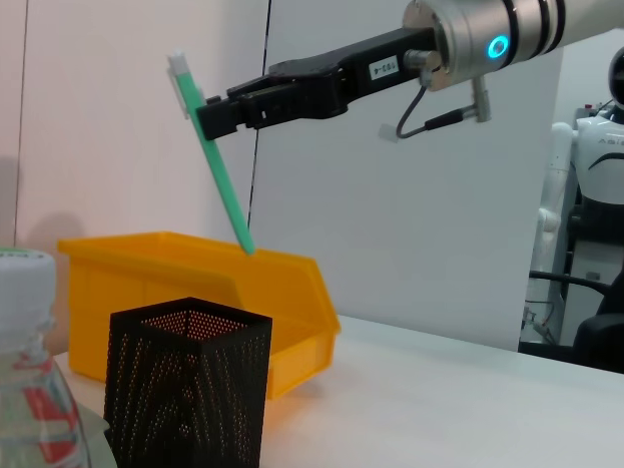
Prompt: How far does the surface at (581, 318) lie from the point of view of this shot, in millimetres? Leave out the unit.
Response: 2367

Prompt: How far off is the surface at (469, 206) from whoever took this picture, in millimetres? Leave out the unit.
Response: 792

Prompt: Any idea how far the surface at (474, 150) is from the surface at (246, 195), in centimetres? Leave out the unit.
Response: 32.5

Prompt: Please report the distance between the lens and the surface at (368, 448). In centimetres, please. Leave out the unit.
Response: 46.4

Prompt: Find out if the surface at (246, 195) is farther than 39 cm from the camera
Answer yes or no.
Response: Yes

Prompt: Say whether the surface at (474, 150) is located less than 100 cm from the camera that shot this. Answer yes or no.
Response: Yes

